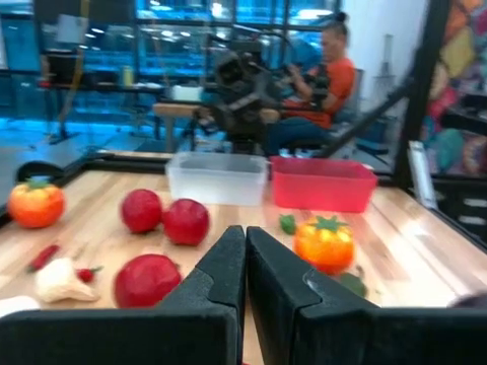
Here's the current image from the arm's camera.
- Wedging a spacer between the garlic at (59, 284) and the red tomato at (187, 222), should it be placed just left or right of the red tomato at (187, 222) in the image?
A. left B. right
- A
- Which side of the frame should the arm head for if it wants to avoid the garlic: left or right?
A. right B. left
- A
